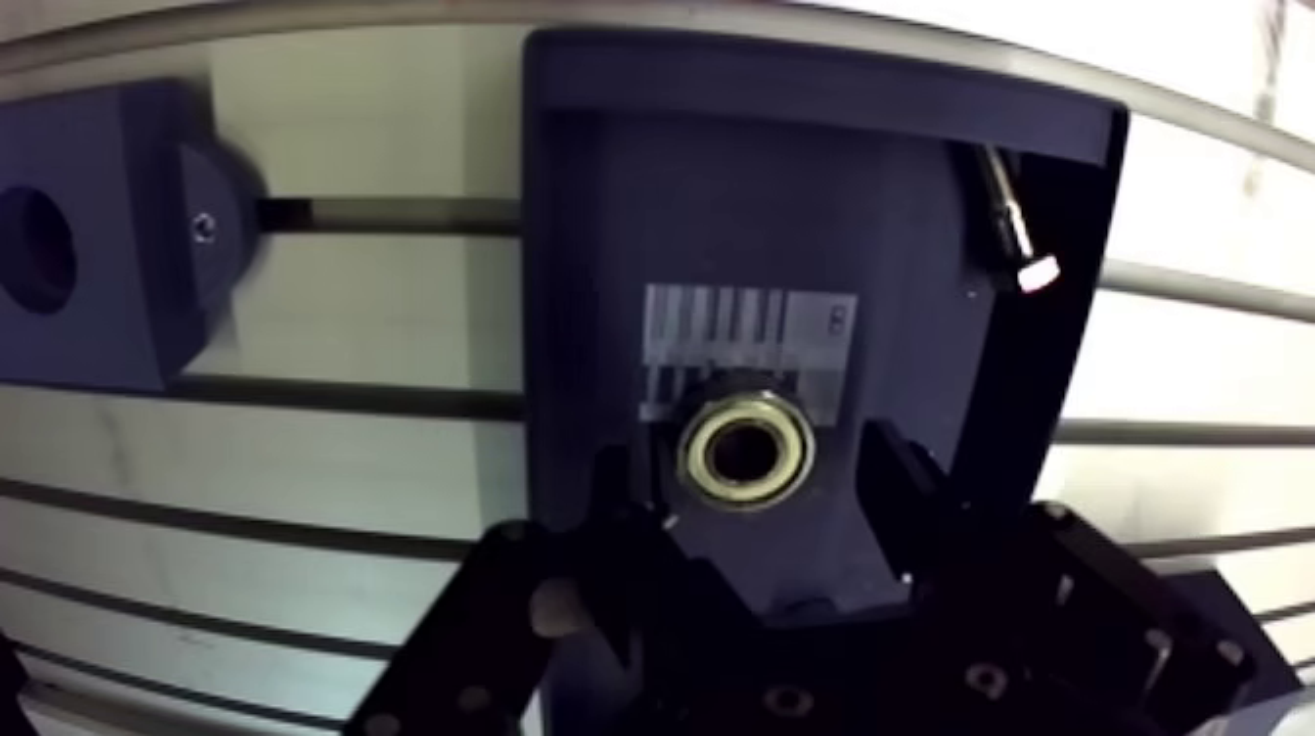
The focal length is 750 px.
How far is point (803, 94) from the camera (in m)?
0.128
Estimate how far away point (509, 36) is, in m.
0.151
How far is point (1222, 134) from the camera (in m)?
0.160
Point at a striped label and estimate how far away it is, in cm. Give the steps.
Pixel: (773, 331)
Opposite edges: (645, 351), (846, 360)
Size in the image = √((846 − 645)² + (360 − 351)²) = 201 px
True size ≈ 4.9 cm
Distance from the camera = focal length × true size / size in the image = 750 × 4.9 / 201 = 18.3 cm
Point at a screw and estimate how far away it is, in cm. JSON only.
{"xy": [202, 224], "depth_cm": 16.0}
